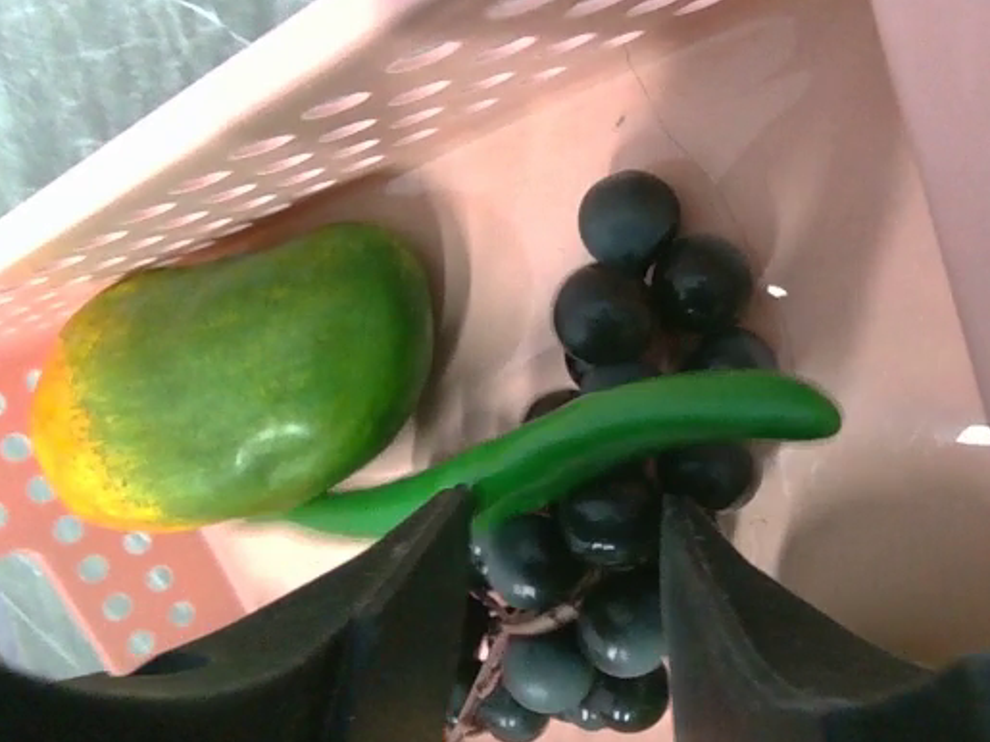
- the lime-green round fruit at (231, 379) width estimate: 55 mm
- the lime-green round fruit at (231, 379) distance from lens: 170 mm
